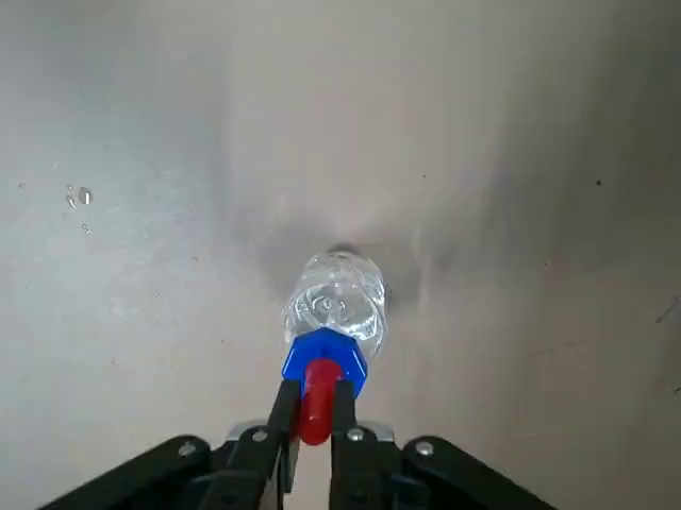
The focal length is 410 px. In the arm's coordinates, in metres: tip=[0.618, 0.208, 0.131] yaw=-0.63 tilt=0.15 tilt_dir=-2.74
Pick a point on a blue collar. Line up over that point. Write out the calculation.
Blue collar: at (326, 350)
Spot straight below the gripper: (319, 400)
Gap right in the image ≈ 0.001 m
Gap up in the image ≈ 0.011 m
Image right, in the arm's axes = (cos(yaw), sin(yaw)) = (cos(-0.63), sin(-0.63)) = (0.808, -0.589)
Image up, in the arm's axes = (-sin(yaw), cos(yaw)) = (0.589, 0.808)
Move = gap right · image right + gap up · image up = 0.001 · (0.808, -0.589) + 0.011 · (0.589, 0.808) = (0.007, 0.008) m
New position = tip + move = (0.618, 0.208) + (0.007, 0.008) = (0.625, 0.216) m
Length of the move = √(0.007² + 0.008²) = 0.011 m
Lined up before the move (within 0.02 m)? 0.011 < 0.02, so yes
